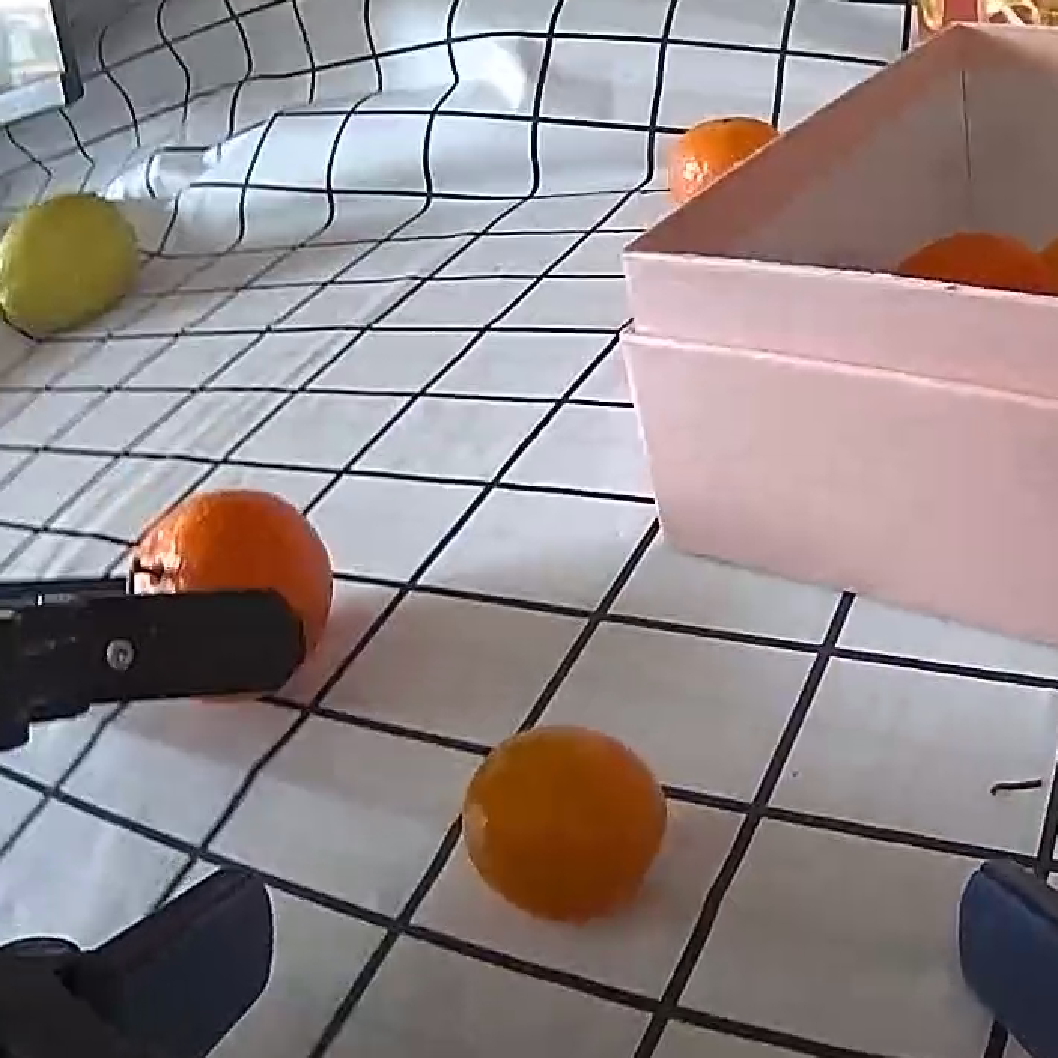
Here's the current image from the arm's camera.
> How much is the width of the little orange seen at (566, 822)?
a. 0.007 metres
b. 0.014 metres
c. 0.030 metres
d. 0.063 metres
c
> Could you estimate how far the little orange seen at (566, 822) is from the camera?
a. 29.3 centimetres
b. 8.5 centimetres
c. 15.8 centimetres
c
